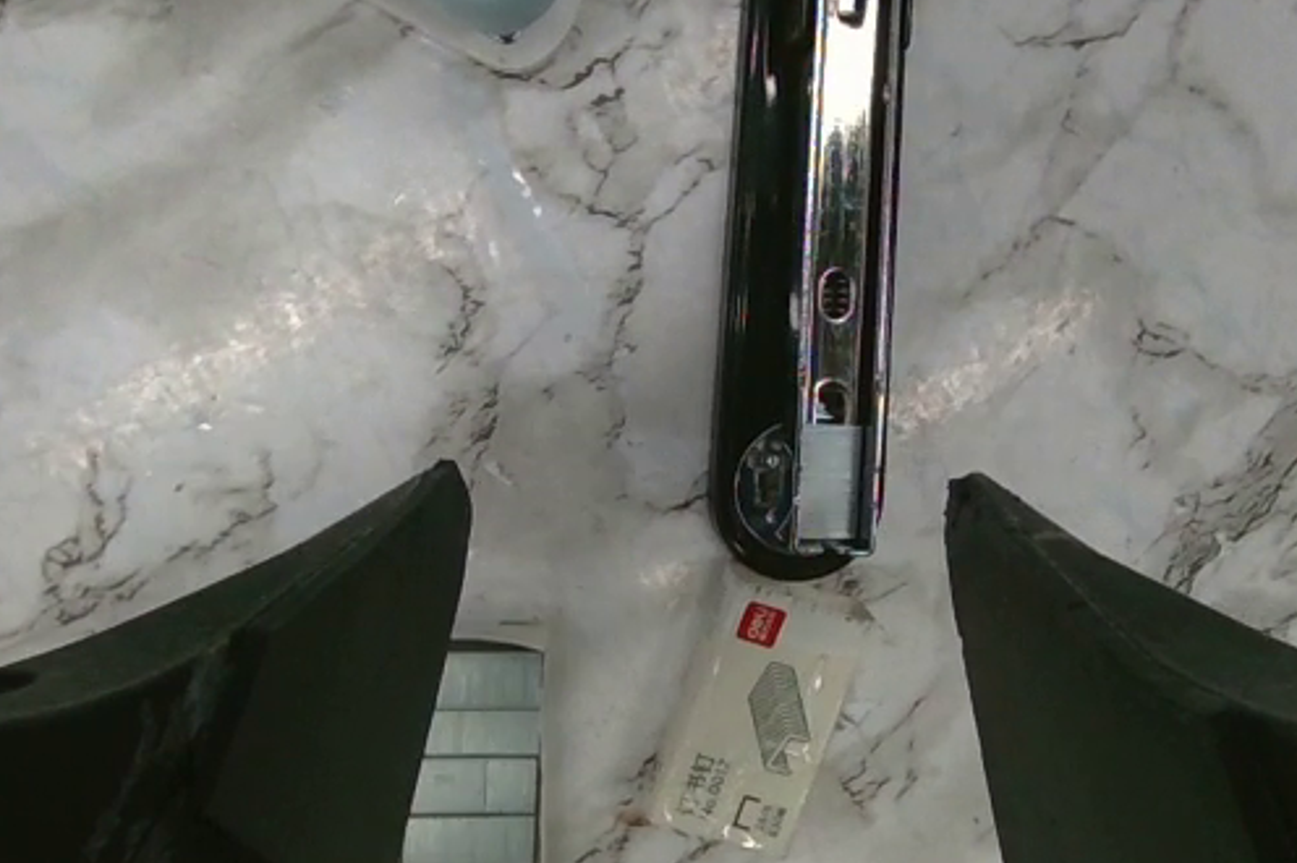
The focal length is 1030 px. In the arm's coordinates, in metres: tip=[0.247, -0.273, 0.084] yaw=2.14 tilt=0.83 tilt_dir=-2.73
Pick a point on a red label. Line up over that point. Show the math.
Red label: at (759, 626)
Where the gripper would land: (663, 439)
Error right in the image ≈ 0.018 m
Error up in the image ≈ -0.037 m
Image right, in the arm's axes = (cos(yaw), sin(yaw)) = (cos(2.14), sin(2.14)) = (-0.539, 0.842)
Image up, in the arm's axes = (-sin(yaw), cos(yaw)) = (-0.842, -0.539)
Move = error right × image right + error up × image up = 0.018 × (-0.539, 0.842) + (-0.037) × (-0.842, -0.539) = (0.021, 0.035) m
New position = tip + move = (0.247, -0.273) + (0.021, 0.035) = (0.268, -0.238) m
Distance to move = √(0.021² + 0.035²) = 0.041 m
Lined up before the move (within 0.02 m)? 0.041 ≥ 0.02, so no
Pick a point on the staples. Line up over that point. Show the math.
Staples: at (485, 788)
Where the gripper would land: (663, 439)
Error right in the image ≈ -0.038 m
Error up in the image ≈ -0.072 m
Image right, in the arm's axes = (cos(yaw), sin(yaw)) = (cos(2.14), sin(2.14)) = (-0.539, 0.842)
Image up, in the arm's axes = (-sin(yaw), cos(yaw)) = (-0.842, -0.539)
Move = error right × image right + error up × image up = -0.038 × (-0.539, 0.842) + (-0.072) × (-0.842, -0.539) = (0.081, 0.007) m
New position = tip + move = (0.247, -0.273) + (0.081, 0.007) = (0.328, -0.266) m
Distance to move = √(0.081² + 0.007²) = 0.081 m
Lined up before the move (within 0.02 m)? 0.081 ≥ 0.02, so no
